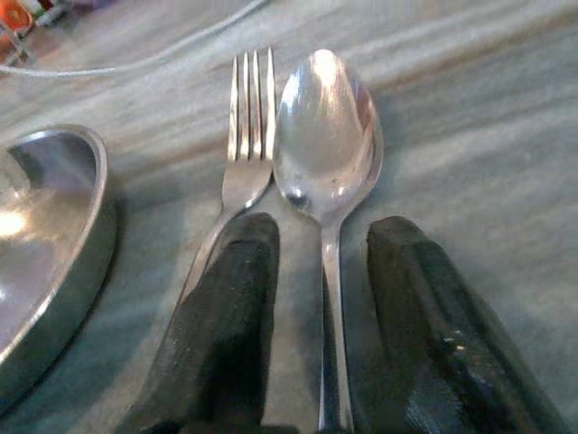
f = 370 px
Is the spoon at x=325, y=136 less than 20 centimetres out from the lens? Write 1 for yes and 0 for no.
1
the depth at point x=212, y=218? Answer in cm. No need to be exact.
13 centimetres
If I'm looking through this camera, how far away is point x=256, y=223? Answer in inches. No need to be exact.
4 inches
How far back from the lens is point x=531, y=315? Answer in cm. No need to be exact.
7 centimetres
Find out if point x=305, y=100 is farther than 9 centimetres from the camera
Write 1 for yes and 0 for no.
1
